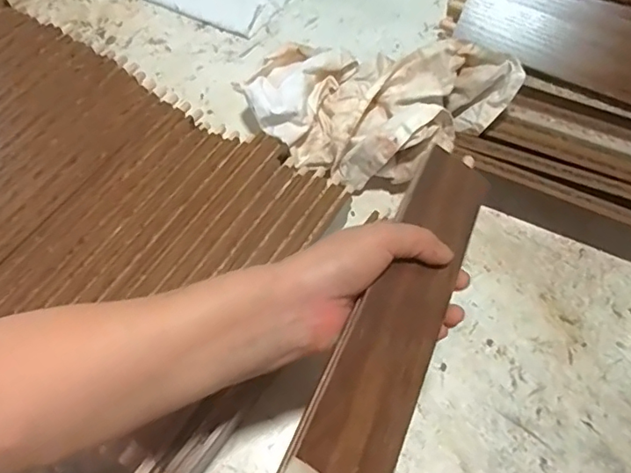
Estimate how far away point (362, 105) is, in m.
0.449
